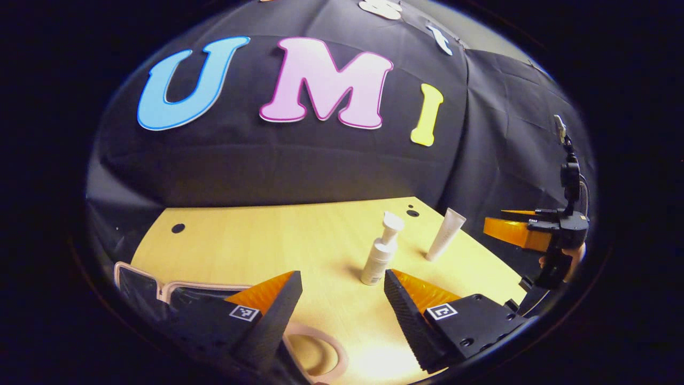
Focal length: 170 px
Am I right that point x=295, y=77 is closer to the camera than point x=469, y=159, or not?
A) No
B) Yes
B
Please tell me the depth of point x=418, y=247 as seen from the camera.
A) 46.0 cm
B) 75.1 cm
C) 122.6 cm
A
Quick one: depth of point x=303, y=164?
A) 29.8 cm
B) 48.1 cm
B
